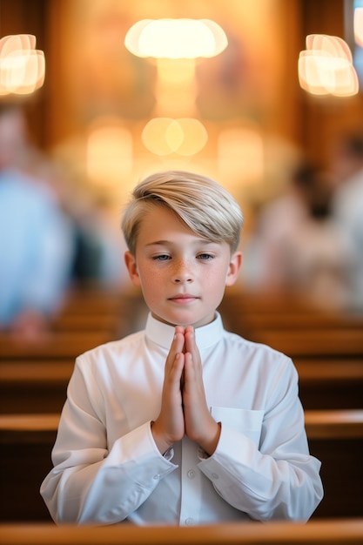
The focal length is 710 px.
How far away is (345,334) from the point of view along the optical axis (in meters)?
3.62

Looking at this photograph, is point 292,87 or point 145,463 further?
point 292,87

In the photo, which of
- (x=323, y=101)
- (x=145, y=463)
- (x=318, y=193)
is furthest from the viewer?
(x=323, y=101)

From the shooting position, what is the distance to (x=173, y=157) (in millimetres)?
11500

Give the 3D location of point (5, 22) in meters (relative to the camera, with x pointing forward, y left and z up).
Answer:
(10.27, 2.54, 3.61)

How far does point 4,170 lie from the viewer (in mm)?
2826

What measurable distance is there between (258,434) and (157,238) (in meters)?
0.40

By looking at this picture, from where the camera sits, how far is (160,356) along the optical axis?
53.6 inches

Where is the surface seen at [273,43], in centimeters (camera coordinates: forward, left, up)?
(1146, -149, 368)

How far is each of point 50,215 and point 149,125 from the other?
740 cm

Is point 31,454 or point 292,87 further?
point 292,87

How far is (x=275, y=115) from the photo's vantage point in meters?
11.4

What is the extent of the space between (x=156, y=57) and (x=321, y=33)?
104 inches

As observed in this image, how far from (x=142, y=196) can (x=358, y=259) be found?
3796 millimetres

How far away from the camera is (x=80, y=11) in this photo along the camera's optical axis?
37.2 feet

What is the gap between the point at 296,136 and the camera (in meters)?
11.3

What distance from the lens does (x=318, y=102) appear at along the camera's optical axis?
34.0 feet

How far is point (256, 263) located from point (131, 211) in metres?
8.66

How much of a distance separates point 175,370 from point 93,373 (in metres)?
0.23

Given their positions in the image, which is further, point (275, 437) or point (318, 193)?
point (318, 193)

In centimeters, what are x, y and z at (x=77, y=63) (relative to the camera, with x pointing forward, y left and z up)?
(1148, 167, 336)

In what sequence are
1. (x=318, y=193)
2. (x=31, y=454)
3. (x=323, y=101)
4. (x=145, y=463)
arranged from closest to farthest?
(x=145, y=463) < (x=31, y=454) < (x=318, y=193) < (x=323, y=101)

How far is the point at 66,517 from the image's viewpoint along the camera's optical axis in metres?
1.27
